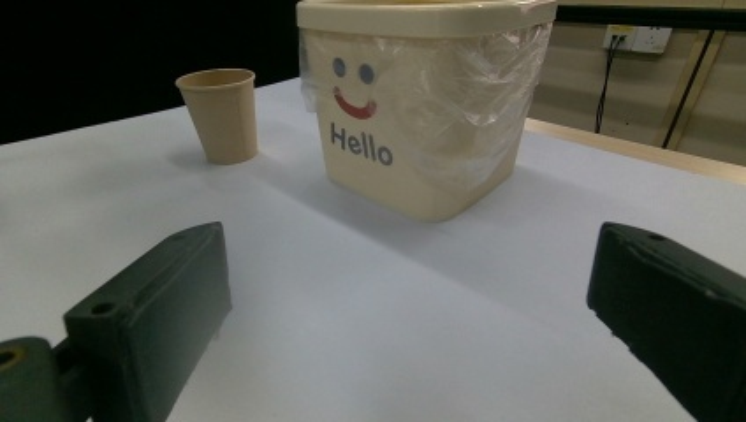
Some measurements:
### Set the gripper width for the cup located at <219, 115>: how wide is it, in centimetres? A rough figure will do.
6

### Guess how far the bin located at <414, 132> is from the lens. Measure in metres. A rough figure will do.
0.26

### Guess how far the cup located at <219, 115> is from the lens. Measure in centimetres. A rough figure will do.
36

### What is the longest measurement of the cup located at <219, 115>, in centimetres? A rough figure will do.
10

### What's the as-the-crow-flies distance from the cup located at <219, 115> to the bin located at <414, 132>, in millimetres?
203

